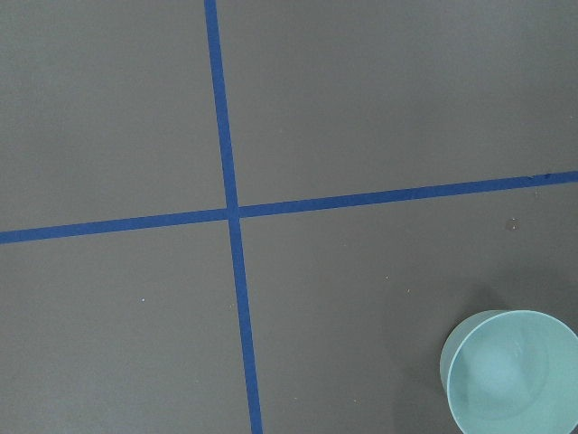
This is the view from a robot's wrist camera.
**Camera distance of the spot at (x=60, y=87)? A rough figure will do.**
The range from the camera to the spot at (x=60, y=87) is 359 mm.

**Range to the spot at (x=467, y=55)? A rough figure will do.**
The camera sees the spot at (x=467, y=55) at a depth of 372 mm.

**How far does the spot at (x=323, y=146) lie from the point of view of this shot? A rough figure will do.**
The estimated depth of the spot at (x=323, y=146) from the camera is 370 mm.

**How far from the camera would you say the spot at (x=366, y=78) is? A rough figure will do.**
The distance between the lens and the spot at (x=366, y=78) is 369 mm.

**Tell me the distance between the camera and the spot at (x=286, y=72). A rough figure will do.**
The distance between the camera and the spot at (x=286, y=72) comes out to 366 mm.

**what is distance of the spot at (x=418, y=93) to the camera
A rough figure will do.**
The spot at (x=418, y=93) has a depth from the camera of 371 mm.

